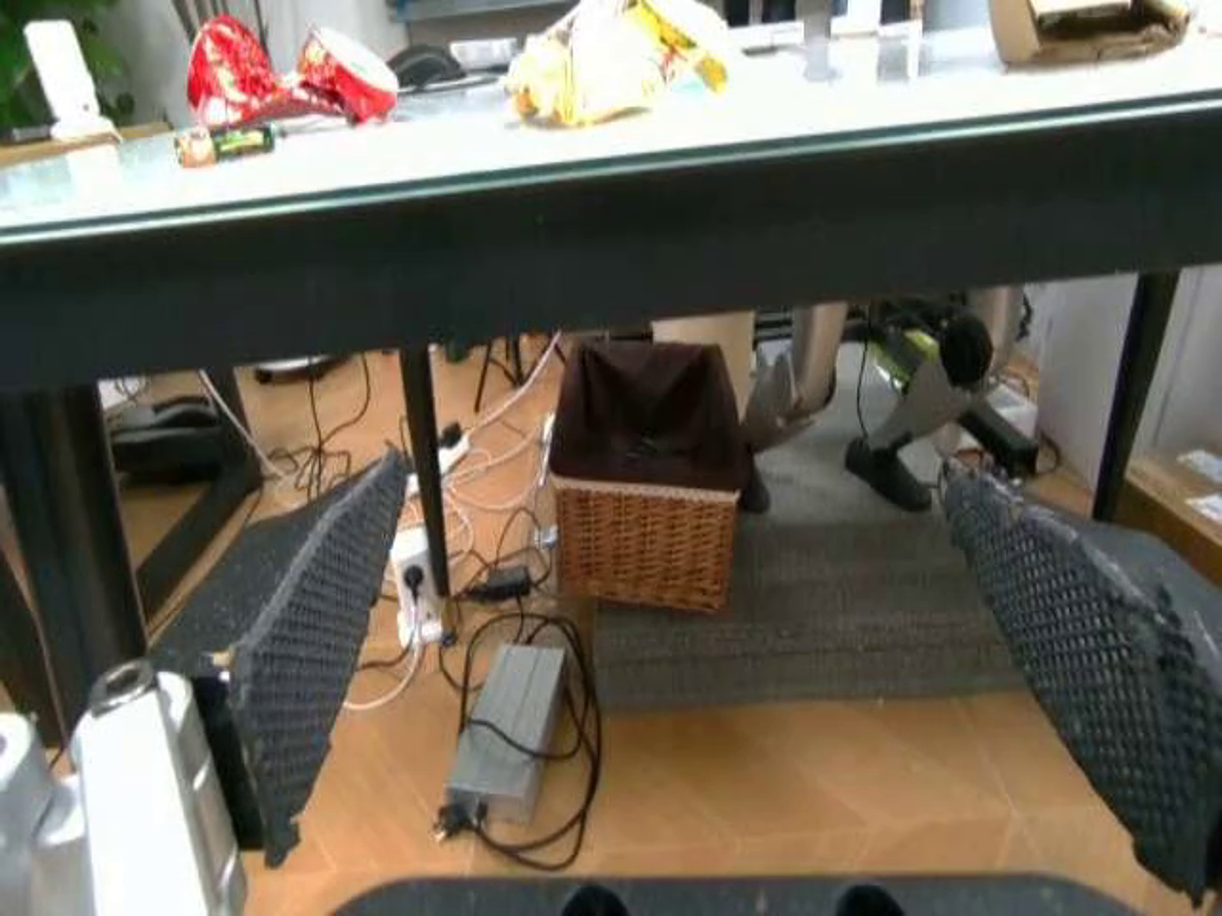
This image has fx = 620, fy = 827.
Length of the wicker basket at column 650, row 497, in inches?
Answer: 11.5 in
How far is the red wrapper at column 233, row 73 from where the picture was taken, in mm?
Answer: 379 mm
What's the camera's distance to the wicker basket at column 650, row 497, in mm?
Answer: 998 mm
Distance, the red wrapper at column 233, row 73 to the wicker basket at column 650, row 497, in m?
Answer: 0.725 m
